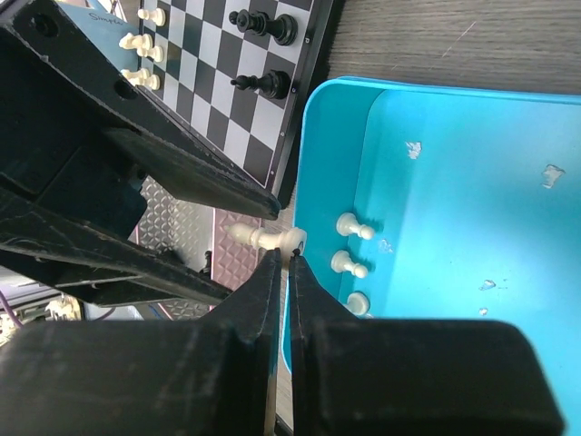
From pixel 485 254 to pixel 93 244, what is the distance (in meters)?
0.180

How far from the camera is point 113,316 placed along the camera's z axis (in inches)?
29.89

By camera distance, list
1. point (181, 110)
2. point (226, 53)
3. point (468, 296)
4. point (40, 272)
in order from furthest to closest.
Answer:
1. point (181, 110)
2. point (226, 53)
3. point (468, 296)
4. point (40, 272)

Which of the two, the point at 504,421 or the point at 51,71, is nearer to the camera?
the point at 504,421

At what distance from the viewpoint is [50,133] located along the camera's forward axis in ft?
0.470

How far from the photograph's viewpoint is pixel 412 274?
0.215m

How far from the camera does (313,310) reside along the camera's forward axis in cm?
8.6

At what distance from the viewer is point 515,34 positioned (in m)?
0.158

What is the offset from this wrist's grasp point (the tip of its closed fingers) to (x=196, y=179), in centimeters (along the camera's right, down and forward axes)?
(-3.9, -3.5, 0.8)

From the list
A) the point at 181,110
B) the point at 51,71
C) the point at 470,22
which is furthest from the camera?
the point at 181,110

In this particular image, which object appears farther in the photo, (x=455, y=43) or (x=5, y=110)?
(x=455, y=43)

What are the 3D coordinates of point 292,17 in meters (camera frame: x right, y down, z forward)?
(0.001, -0.129, 0.227)

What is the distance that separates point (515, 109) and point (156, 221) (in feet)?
1.283

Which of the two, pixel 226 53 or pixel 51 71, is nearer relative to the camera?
pixel 51 71

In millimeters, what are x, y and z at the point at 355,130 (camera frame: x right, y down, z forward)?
(38, -53, 214)

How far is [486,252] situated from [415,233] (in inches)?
1.56

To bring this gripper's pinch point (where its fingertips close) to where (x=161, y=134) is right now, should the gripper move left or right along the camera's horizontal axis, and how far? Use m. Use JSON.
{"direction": "left", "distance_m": 0.051}

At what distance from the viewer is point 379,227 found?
0.227m

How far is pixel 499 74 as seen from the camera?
16.5 cm

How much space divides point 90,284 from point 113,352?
0.162 meters

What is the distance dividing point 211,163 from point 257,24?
0.113 meters

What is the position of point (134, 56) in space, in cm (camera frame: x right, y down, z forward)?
(-18.8, -19.2, 42.1)

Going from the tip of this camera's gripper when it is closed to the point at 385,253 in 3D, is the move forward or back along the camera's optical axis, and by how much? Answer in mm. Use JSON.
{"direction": "forward", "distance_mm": 78}

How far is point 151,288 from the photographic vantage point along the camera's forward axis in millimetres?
161

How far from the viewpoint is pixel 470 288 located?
19.0cm

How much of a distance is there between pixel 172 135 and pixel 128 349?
0.130 m

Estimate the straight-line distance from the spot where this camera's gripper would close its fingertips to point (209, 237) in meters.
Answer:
0.257
